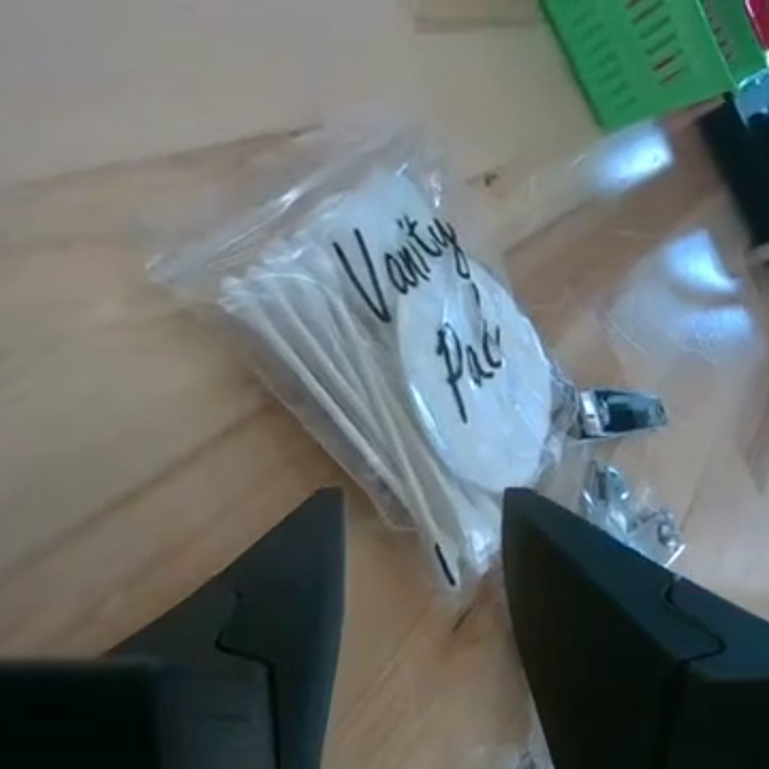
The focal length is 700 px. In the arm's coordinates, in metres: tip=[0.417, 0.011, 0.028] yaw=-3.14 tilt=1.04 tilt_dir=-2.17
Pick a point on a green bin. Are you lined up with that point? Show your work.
Green bin: pixel (663, 54)
Where the gripper would land if it went straight down: (291, 550)
Error right in the image ~ 0.141 m
Error up in the image ~ 0.219 m
Image right, in the arm's axes = (cos(yaw), sin(yaw)) = (cos(-3.14), sin(-3.14)) = (-1.000, -0.002)
Image up, in the arm's axes = (-sin(yaw), cos(yaw)) = (0.002, -1.000)
Move = error right * image right + error up * image up = 0.141 * (-1.000, -0.002) + 0.219 * (0.002, -1.000) = (-0.141, -0.219) m
New position = tip + move = (0.417, 0.011) + (-0.141, -0.219) = (0.276, -0.208) m
Length of the move = sqrt((-0.141)**2 + (-0.219)**2) = 0.260 m
Lined up (within 0.02 m)? 0.260 >= 0.02, so no
